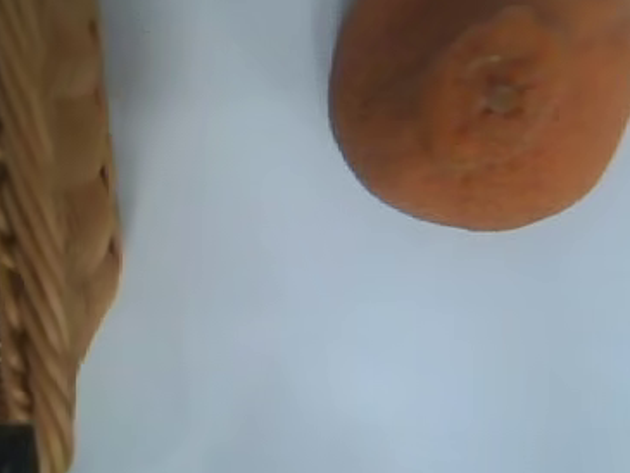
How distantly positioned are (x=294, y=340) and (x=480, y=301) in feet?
0.209

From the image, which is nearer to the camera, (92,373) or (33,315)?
(33,315)

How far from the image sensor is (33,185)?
0.638ft

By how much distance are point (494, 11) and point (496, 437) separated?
15.4cm

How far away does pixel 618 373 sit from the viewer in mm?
271

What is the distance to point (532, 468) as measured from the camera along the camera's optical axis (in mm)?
287

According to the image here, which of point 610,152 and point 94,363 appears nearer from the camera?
point 610,152

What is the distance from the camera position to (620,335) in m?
0.267

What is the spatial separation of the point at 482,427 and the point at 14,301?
6.25 inches

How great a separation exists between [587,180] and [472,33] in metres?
0.055

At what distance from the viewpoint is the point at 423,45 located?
0.198 meters

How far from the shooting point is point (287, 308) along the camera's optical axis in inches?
11.31

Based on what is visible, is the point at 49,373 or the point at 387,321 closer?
the point at 49,373

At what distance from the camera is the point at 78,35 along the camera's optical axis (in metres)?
0.236

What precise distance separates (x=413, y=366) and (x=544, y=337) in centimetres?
4.4

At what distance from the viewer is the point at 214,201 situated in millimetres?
279

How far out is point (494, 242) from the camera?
267mm

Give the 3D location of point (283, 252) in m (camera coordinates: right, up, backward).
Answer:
(-0.010, -0.005, -0.281)

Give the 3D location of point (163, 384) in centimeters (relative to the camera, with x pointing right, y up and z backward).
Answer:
(-5.3, -5.2, -30.8)

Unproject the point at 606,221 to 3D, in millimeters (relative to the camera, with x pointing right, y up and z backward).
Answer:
(87, 4, -256)

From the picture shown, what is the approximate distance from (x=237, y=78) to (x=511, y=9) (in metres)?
0.102
